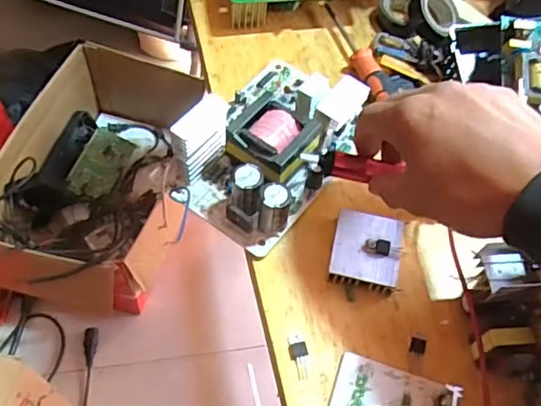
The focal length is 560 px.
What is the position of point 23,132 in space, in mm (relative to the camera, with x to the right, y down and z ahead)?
(-394, -113, 890)

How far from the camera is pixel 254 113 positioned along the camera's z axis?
0.407 meters

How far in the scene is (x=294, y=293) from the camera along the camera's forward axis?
0.387 m

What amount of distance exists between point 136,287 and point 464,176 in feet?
2.146

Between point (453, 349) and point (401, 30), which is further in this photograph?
point (401, 30)

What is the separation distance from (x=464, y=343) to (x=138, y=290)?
1.949 ft

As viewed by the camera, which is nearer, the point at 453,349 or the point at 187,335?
the point at 453,349

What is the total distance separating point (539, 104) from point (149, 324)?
71.1 centimetres

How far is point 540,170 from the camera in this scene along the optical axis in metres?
0.271

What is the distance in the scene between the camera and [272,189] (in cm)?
37.8

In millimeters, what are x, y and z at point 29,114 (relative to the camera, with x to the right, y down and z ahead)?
(-389, -143, 901)

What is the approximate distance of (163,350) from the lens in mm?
932

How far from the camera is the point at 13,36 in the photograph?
1.183 metres

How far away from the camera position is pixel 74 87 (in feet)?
3.256

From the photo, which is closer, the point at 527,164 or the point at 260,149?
the point at 527,164

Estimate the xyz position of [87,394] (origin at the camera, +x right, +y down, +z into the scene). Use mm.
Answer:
(-286, 299, 872)

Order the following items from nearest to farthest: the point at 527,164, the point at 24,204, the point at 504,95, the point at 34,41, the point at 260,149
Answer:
the point at 527,164 < the point at 504,95 < the point at 260,149 < the point at 24,204 < the point at 34,41

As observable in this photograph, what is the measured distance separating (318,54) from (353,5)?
7.9cm

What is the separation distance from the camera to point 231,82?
18.99 inches

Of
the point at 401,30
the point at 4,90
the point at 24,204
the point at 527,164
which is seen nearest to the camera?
the point at 527,164

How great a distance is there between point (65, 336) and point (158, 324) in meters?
0.150

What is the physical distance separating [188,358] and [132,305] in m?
0.127

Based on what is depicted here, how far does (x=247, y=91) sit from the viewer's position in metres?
0.474
